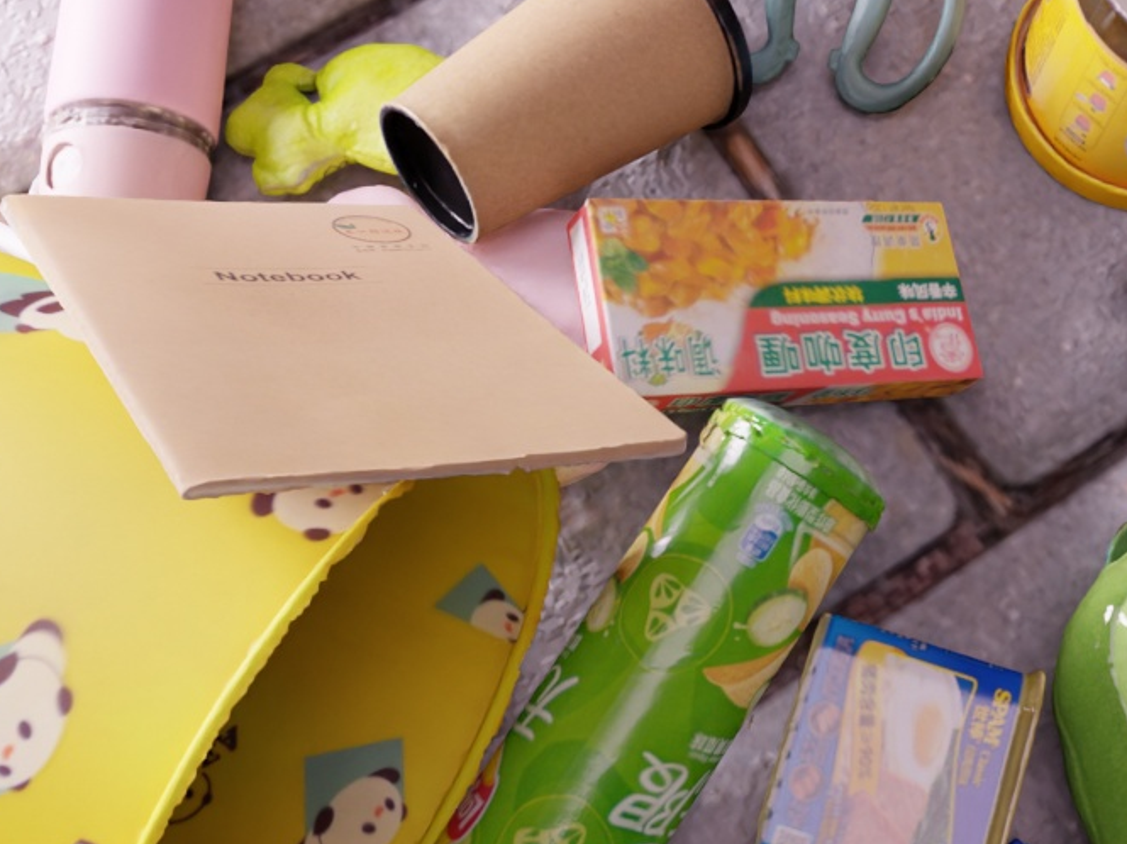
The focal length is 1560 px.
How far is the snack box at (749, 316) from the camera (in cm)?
59.7
